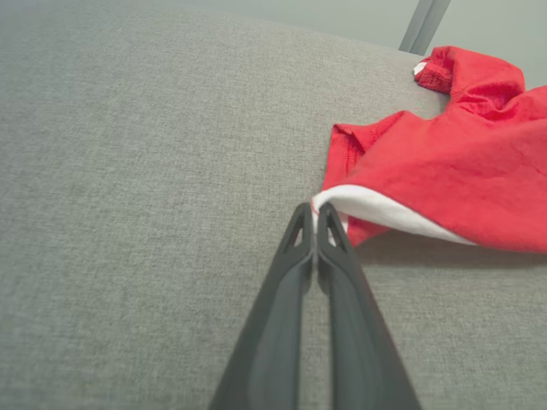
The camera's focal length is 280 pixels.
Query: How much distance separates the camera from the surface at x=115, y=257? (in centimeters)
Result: Roughly 13.1 cm from the viewpoint.
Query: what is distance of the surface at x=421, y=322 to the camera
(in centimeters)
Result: I'd estimate 12.9 cm.
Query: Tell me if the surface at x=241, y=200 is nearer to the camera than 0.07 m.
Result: nope
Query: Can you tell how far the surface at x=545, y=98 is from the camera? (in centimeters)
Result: Its depth is about 21.5 cm.
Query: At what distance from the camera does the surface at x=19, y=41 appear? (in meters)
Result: Roughly 0.237 m from the viewpoint.
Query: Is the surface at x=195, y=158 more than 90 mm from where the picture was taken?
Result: yep
